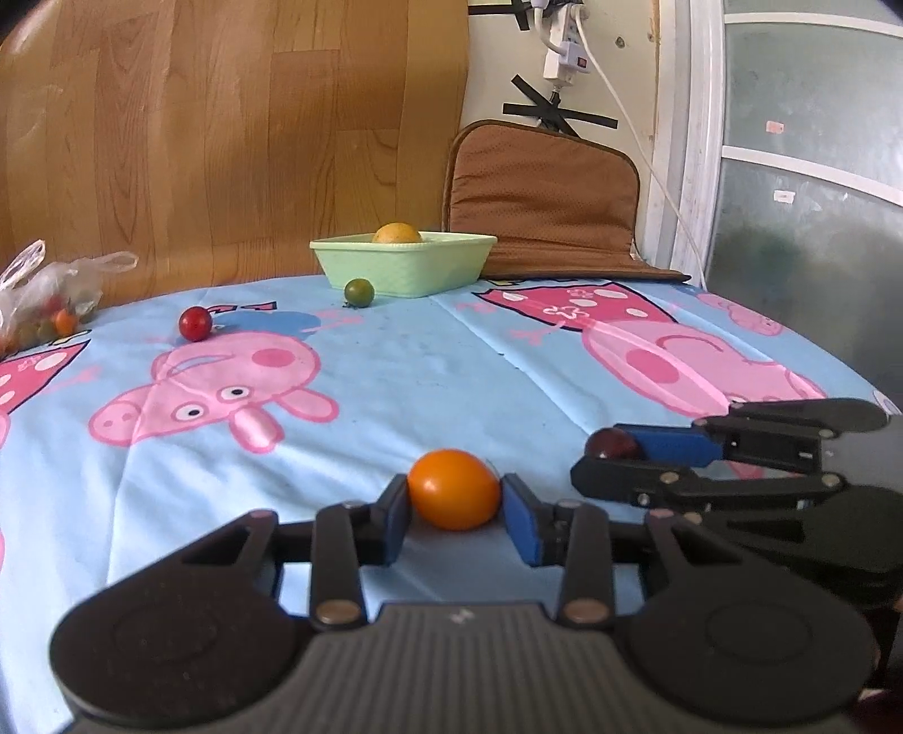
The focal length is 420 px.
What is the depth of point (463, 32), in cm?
43.6
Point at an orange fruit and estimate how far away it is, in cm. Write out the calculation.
Position in the image: (455, 489)
Endpoints: (454, 449), (454, 531)
Span in the image = 531 - 449 = 82 px
Actual span ≈ 2.9 cm
Distance = focal length × actual span / span in the image = 420 × 2.9 / 82 = 14.9 cm
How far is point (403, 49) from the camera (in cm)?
42.6
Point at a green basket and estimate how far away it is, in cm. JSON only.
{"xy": [404, 266], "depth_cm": 38.0}
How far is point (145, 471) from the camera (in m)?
0.158
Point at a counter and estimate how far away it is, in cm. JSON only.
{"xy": [429, 362], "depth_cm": 27.4}
